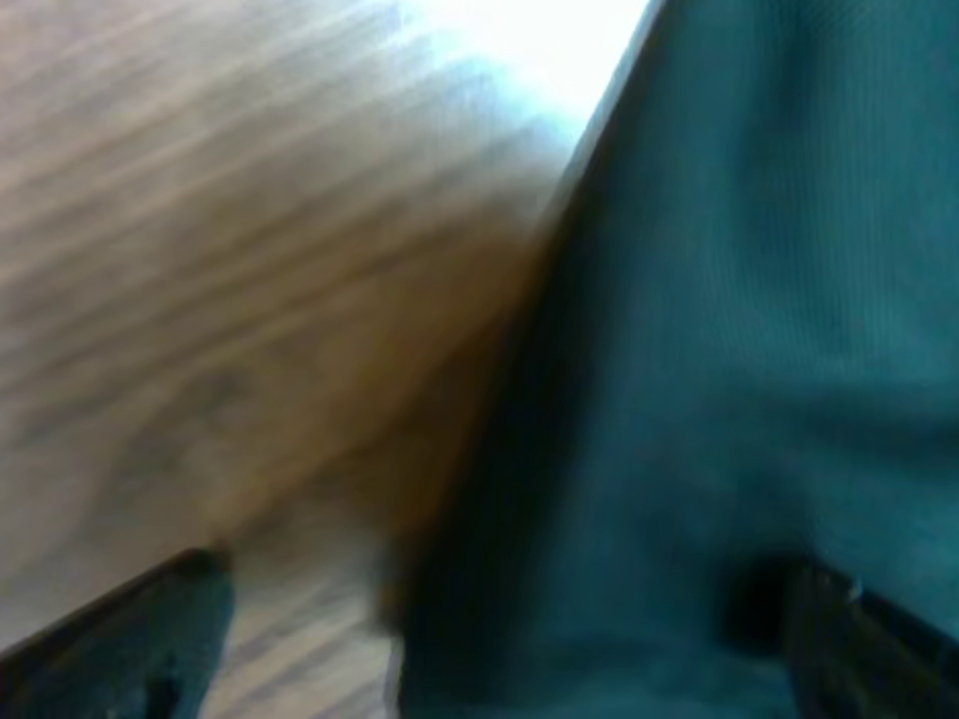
What's the left-right separation from the fingertips to the fabric at pixel (835, 373) in cm? Just the number. Count right as positive.
4.9

In the gripper frame, what's the up/down move from the current aim to the fabric at pixel (835, 373) in cm? Just the number. Positive means up.
2.6

In gripper-forward terms, how far away is the fabric at pixel (835, 373) from the tips in cm? Just the number.
1.6

